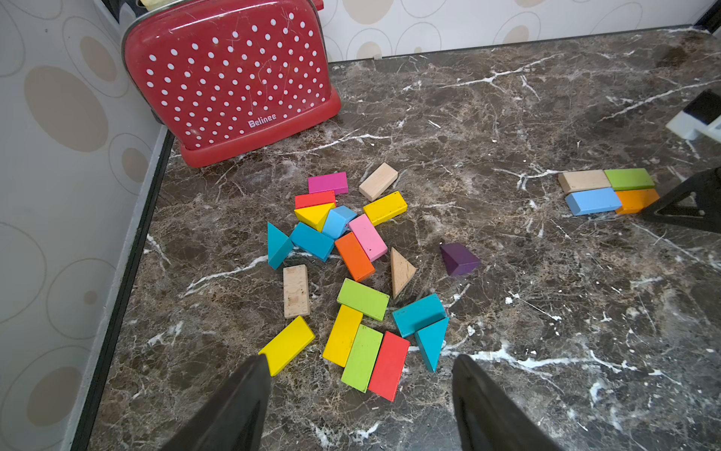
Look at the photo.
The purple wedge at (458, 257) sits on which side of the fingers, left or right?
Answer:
right
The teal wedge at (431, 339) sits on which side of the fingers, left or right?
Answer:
right
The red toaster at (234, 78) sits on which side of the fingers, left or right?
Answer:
left
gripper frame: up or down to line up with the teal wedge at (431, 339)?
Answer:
down
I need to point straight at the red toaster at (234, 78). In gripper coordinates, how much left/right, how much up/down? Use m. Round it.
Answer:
0.16 to the left / 0.10 up
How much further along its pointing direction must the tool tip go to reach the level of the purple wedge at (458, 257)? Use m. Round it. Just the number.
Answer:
0.20
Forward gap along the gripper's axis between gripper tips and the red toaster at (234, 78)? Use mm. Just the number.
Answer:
321
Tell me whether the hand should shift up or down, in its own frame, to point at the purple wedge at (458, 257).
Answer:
down
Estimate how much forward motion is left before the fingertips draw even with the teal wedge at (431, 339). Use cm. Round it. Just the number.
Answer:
13
